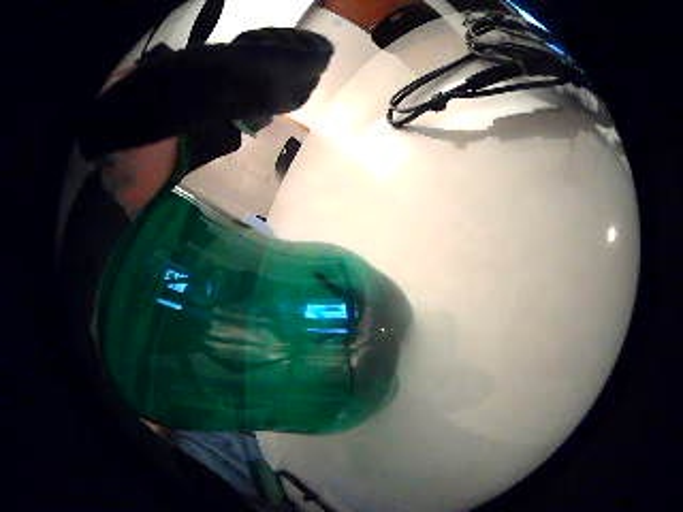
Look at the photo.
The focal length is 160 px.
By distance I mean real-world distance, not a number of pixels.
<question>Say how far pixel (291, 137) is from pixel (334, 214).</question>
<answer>I'd say 1627 millimeters.</answer>
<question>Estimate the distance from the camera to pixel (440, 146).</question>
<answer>Roughly 66 millimeters.</answer>
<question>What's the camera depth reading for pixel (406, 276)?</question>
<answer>About 62 millimeters.</answer>
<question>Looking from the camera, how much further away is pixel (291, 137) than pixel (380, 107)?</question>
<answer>Depth difference is 1158 millimeters.</answer>
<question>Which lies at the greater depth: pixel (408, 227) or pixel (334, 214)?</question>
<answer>My answer is pixel (334, 214).</answer>
